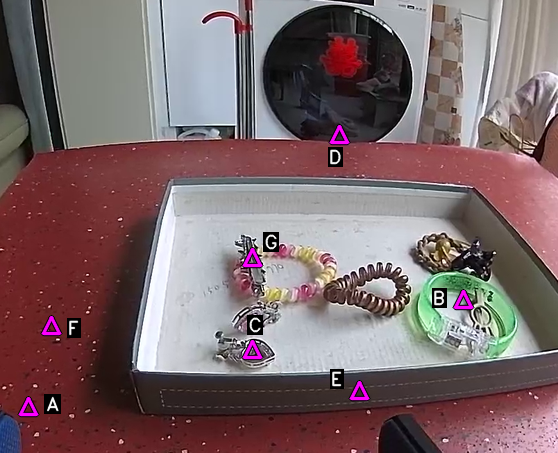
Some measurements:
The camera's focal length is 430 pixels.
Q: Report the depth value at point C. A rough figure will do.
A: 23 cm
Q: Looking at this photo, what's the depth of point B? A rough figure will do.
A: 29 cm
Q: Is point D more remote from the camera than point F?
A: Yes
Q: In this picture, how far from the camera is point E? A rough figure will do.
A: 20 cm
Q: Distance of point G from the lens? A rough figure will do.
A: 29 cm
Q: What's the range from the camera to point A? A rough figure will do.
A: 19 cm
